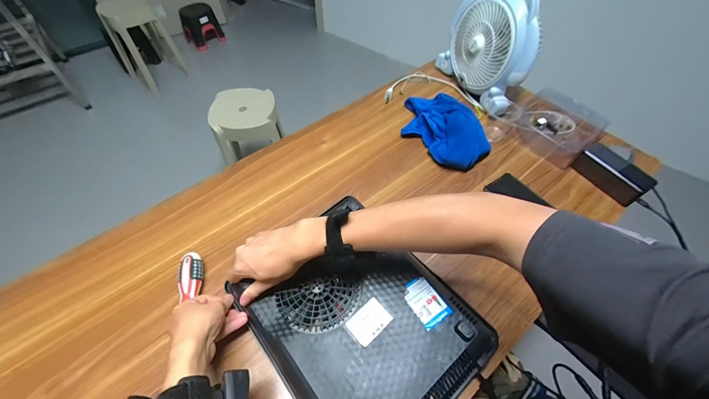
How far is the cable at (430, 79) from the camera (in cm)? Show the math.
Edge pixels: (384, 98), (483, 108)
Real size: about 26.9 cm
Size in the image = sqrt((483 - 384)^2 + (108 - 98)^2) = 100 px
Focal length: about 300 px
Distance from the camera = focal length * real size / size in the image = 300 * 26.9 / 100 = 80.7 cm
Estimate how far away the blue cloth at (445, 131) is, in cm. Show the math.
Edge pixels: (405, 99), (483, 158)
Real size: about 22.0 cm
Size in the image = sqrt((483 - 405)^2 + (158 - 99)^2) = 98 px
Distance from the camera = focal length * real size / size in the image = 300 * 22.0 / 98 = 67.3 cm
